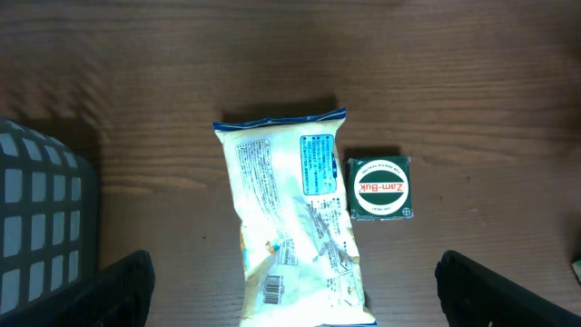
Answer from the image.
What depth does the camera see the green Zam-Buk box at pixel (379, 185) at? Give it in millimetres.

298

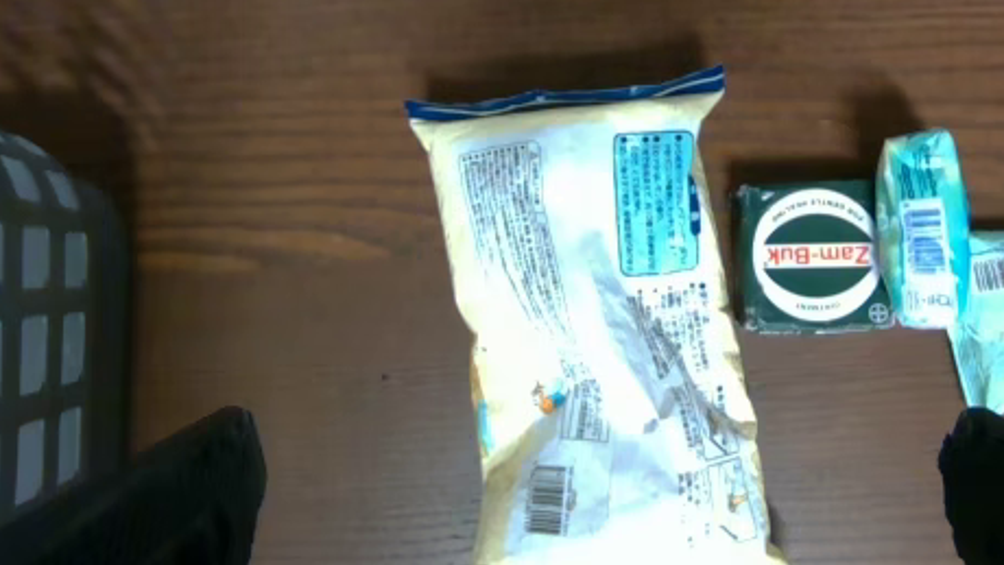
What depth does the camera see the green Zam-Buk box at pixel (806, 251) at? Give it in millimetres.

297

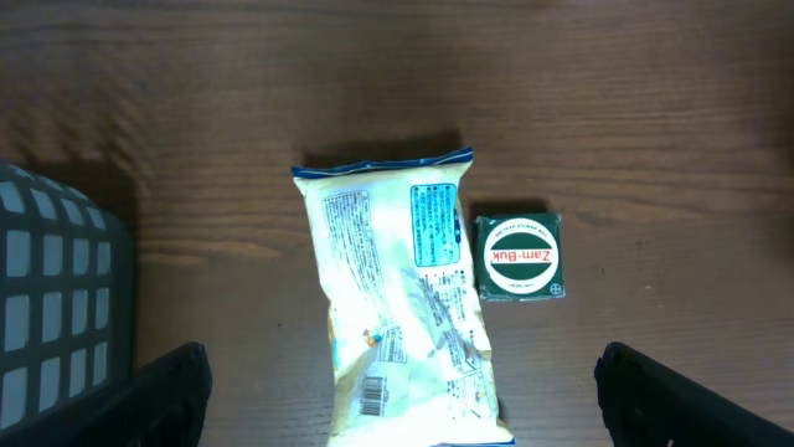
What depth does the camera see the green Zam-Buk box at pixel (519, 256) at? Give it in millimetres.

297

